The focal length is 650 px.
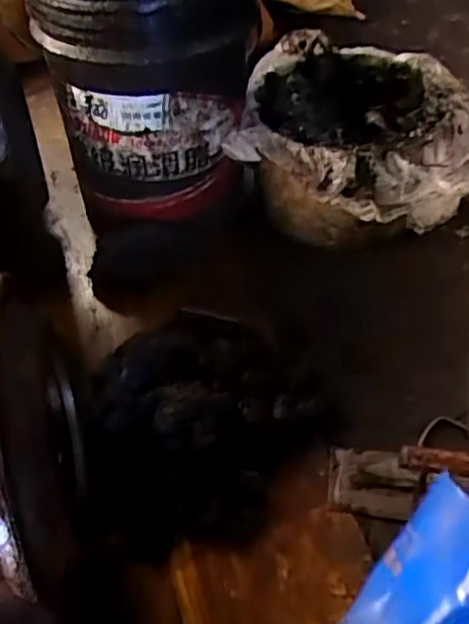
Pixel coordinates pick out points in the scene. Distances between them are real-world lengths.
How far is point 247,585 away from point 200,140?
1.782ft

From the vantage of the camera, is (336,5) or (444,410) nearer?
(444,410)

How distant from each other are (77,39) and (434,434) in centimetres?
61.4

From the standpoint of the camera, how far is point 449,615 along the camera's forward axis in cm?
35.6

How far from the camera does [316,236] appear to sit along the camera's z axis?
968 mm

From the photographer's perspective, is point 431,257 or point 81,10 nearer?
point 81,10

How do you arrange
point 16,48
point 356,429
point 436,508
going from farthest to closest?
1. point 16,48
2. point 356,429
3. point 436,508

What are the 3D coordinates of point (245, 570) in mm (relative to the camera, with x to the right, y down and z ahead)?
(11, 257, 656)

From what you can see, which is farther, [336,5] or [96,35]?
[336,5]

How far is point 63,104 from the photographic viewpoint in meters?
0.857

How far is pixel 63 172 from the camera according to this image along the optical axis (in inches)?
43.02

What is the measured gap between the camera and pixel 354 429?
0.763m

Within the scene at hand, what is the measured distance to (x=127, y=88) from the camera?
30.12 inches

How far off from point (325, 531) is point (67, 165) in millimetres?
734

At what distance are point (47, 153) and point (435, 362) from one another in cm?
79.3

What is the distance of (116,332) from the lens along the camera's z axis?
0.903 meters

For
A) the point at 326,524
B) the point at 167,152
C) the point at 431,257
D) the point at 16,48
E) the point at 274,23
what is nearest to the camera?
the point at 326,524

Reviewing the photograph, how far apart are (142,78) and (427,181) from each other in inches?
15.74

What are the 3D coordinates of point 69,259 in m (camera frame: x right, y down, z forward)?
(-0.250, -0.080, 0.980)

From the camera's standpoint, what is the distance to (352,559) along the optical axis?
2.192 ft

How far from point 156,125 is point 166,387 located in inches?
13.05

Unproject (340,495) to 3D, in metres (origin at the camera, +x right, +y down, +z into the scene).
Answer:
(0.115, 0.200, 0.715)

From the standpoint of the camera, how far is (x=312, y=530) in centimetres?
68.0
